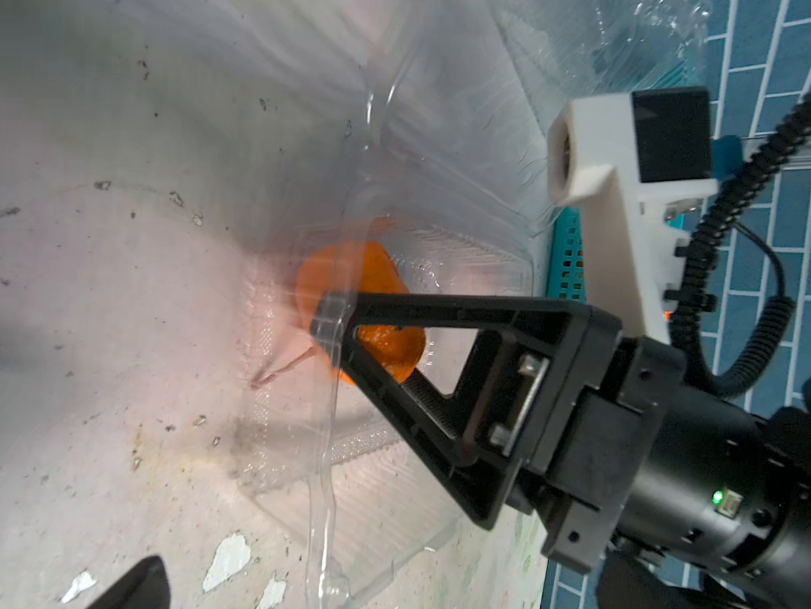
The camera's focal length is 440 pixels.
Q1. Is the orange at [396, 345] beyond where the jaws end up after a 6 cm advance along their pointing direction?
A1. Yep.

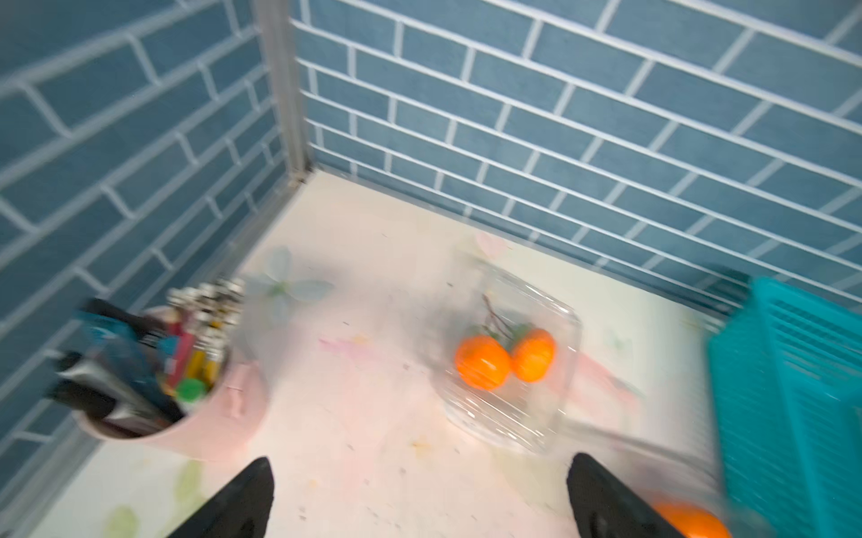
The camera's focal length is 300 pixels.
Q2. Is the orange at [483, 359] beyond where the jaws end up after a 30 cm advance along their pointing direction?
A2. Nope.

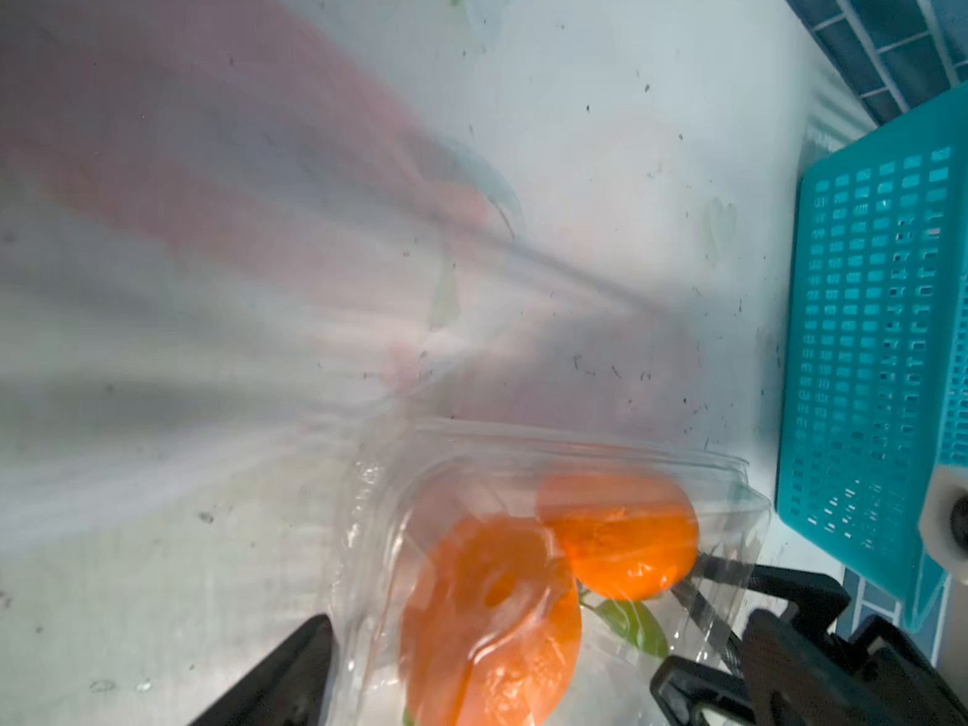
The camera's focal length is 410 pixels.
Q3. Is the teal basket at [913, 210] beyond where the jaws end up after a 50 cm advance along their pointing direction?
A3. Nope.

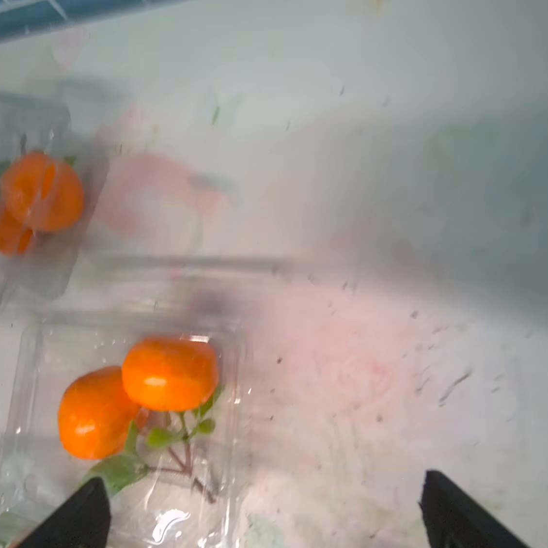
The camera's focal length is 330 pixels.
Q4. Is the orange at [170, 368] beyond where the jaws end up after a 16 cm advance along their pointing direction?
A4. Nope.

